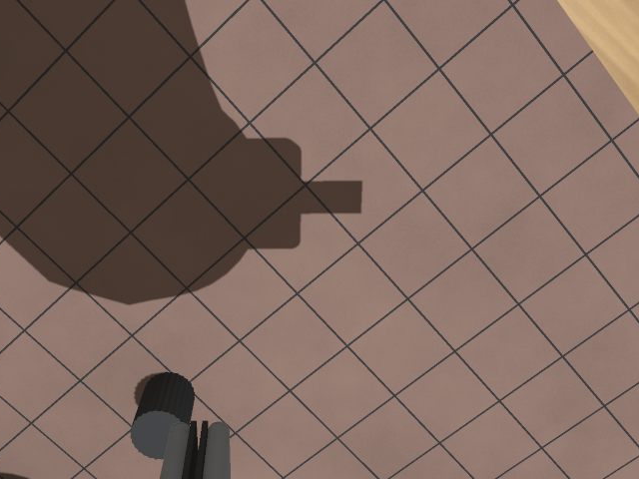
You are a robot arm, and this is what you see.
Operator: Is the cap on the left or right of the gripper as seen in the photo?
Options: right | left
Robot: left
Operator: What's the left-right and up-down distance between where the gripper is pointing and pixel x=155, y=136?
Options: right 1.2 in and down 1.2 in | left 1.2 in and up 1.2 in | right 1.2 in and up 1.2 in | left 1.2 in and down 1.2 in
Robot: left 1.2 in and up 1.2 in
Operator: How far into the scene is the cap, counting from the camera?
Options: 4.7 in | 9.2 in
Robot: 9.2 in
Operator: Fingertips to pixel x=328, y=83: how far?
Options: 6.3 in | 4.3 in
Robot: 6.3 in
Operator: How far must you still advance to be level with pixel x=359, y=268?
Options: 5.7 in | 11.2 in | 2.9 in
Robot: 5.7 in
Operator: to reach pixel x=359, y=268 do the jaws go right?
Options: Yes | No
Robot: Yes
